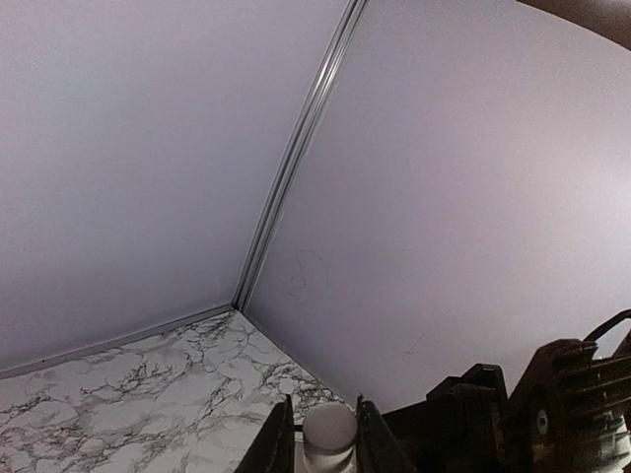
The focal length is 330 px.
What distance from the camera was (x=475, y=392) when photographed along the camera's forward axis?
129 millimetres

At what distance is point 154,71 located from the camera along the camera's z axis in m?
0.417

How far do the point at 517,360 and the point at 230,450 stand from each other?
558mm

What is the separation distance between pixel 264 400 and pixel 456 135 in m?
0.647

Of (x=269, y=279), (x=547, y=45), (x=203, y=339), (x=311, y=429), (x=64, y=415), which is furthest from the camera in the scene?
(x=269, y=279)

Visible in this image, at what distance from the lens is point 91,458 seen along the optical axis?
35.1 cm

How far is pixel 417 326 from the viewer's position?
0.656 meters

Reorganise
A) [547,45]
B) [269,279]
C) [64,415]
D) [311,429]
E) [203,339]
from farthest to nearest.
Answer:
1. [269,279]
2. [203,339]
3. [547,45]
4. [64,415]
5. [311,429]

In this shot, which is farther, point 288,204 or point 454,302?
point 288,204

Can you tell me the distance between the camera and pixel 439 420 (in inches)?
4.79

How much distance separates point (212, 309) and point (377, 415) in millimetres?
808

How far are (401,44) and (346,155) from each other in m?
0.274

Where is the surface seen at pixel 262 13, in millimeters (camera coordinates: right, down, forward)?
(-107, -414, 497)

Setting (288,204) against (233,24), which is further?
(288,204)

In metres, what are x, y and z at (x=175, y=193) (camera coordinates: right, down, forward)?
(-0.273, -0.091, 0.574)

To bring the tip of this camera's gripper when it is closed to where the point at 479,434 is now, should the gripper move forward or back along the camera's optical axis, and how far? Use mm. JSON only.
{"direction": "forward", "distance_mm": 20}

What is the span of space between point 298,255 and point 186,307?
302 mm

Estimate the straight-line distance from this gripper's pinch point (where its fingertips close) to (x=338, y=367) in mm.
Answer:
721

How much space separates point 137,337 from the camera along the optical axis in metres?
0.624

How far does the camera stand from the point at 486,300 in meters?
0.574

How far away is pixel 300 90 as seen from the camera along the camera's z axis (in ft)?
2.252

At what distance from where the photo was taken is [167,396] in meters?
0.532

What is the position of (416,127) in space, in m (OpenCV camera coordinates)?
(0.187, -0.228, 0.615)

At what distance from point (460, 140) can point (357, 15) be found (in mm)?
381

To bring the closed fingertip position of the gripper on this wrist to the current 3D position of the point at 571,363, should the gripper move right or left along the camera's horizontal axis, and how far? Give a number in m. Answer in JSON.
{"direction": "right", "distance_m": 0.059}

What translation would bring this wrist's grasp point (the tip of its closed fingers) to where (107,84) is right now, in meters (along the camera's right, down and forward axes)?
(-0.306, -0.279, 0.278)

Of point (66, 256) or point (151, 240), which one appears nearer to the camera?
point (66, 256)
